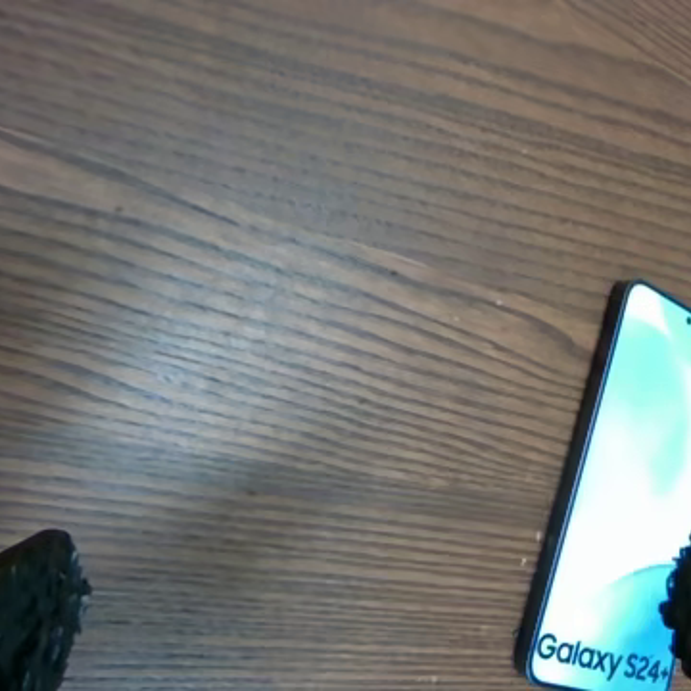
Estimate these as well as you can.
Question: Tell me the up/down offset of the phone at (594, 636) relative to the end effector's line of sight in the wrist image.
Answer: A correction of 5.0 inches down.

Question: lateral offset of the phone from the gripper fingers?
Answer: Roughly 3.0 inches to the right.

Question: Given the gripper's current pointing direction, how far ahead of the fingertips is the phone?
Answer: Close to 3.5 inches.

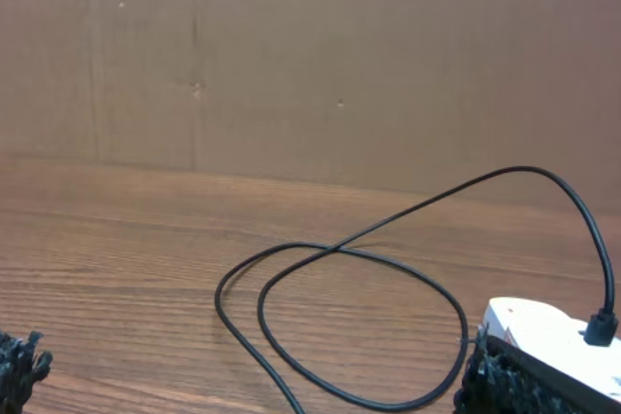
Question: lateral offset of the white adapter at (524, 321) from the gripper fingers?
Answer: Roughly 7.3 inches to the right.

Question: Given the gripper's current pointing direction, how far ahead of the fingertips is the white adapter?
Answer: Close to 6.9 inches.

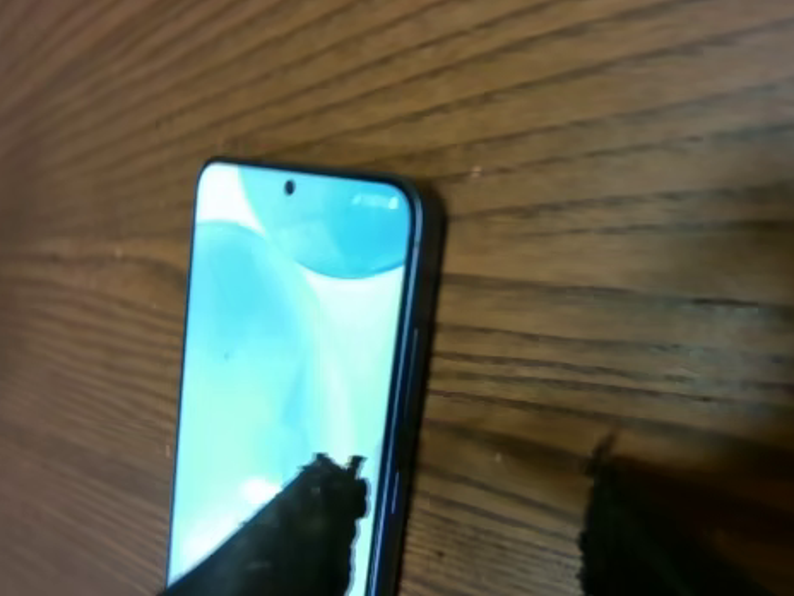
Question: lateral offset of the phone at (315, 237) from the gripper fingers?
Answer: Roughly 1.4 inches to the left.

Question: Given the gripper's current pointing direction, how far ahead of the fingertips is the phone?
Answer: Close to 1.6 inches.

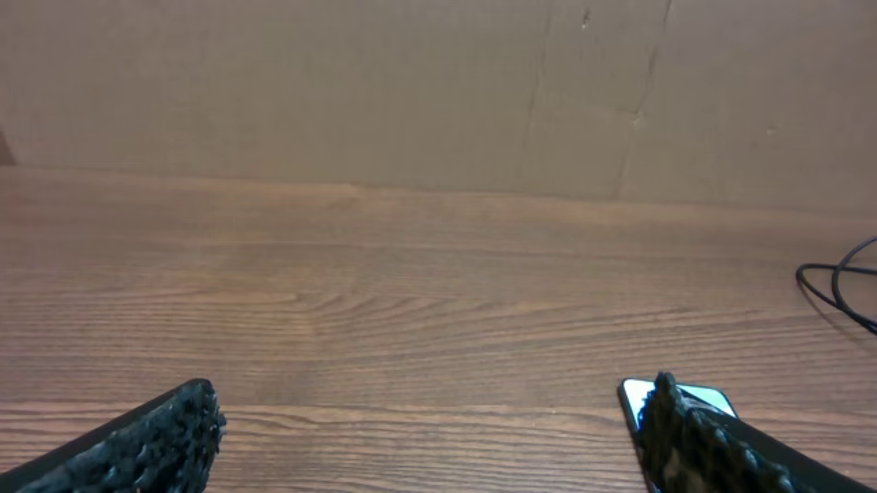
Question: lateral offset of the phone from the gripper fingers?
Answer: Roughly 5.5 inches to the right.

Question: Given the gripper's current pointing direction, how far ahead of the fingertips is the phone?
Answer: Close to 6.7 inches.

